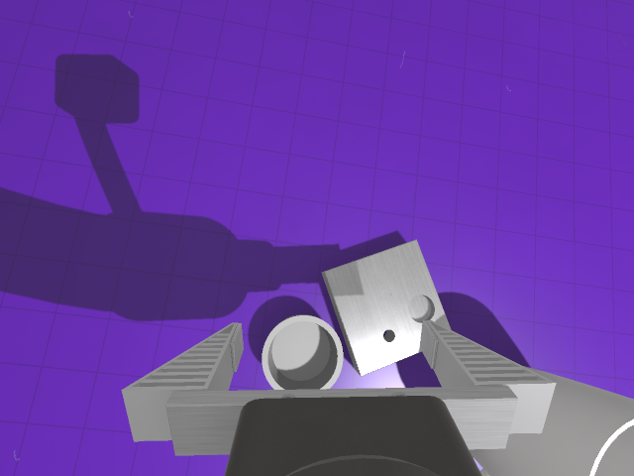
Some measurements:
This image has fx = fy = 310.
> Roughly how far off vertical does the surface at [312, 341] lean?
90°
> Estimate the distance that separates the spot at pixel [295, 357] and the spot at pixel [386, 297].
72 millimetres
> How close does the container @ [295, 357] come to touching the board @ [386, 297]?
6 millimetres
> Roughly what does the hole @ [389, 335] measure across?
8 millimetres
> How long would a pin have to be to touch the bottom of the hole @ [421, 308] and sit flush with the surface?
5 millimetres
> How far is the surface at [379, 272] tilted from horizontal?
0°
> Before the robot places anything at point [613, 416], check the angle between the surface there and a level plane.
90°
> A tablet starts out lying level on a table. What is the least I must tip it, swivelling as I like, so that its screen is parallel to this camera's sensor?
10°
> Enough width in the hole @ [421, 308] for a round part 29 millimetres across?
no
